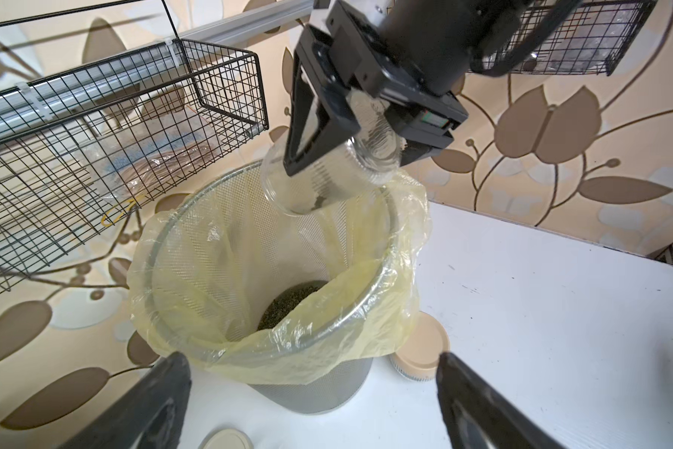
<question>In which direction and by how much should the end effector translate sideways to align with the yellow plastic bag at (223, 253)? In cm, please.</question>
<answer>12.9 left</answer>
<question>Distance from the end of the fingers to the big round beige lid at (415, 360), please. In cm, please. Leave out the unit.</question>
<answer>29.8</answer>
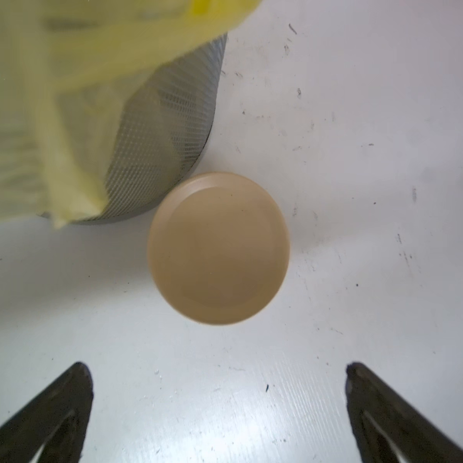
<question>Distance from the end of the fingers to the beige lid at (218, 238), please. In cm, please. Leave out the unit.</question>
<answer>7.0</answer>
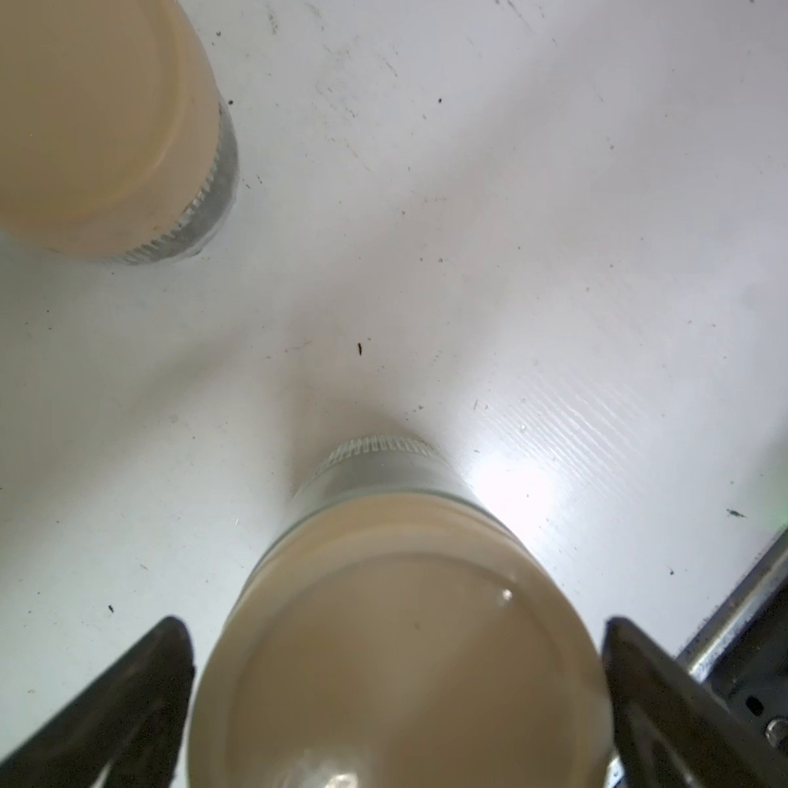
<question>Distance from the end of the fingers to the beige lid at (50, 105), please. In cm, please. Leave out the unit.</question>
<answer>15.4</answer>
